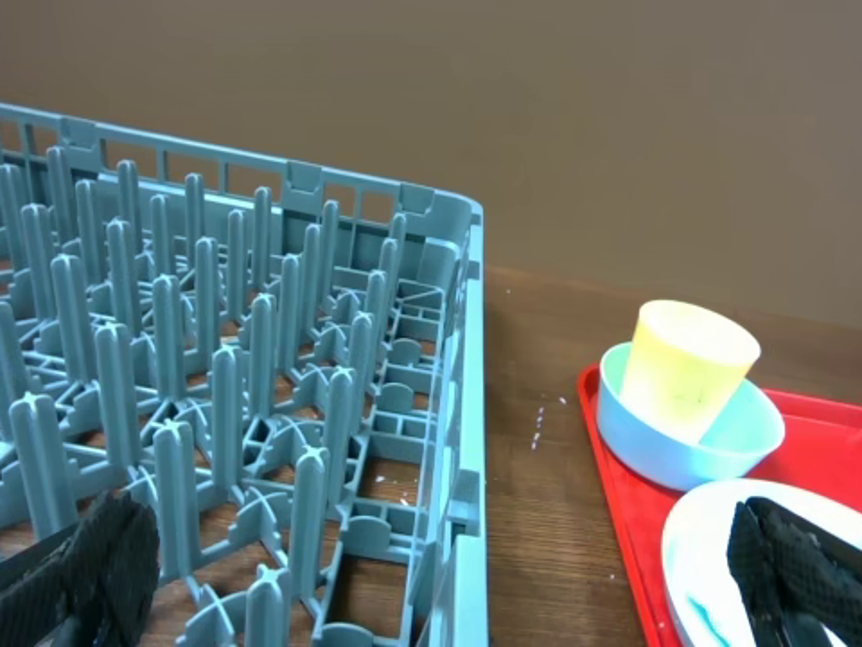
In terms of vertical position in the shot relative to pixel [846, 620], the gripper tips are further up.
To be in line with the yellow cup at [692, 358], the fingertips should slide 14.7 centimeters right.
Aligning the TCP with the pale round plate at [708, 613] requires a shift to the right.
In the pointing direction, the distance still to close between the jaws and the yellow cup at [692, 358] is 23.1 centimeters.
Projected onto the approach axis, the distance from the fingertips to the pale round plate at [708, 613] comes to 11.5 centimeters.
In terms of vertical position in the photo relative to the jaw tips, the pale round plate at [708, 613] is further down.
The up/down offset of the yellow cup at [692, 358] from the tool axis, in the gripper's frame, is 9.7 centimeters down.
